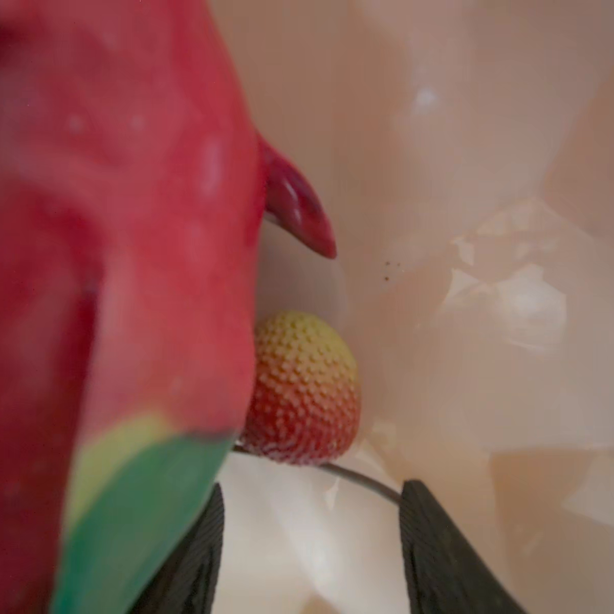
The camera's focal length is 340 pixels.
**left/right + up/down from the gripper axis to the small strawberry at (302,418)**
0.3 cm to the left, 2.1 cm up.

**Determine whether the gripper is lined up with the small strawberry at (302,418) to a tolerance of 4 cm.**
Yes.

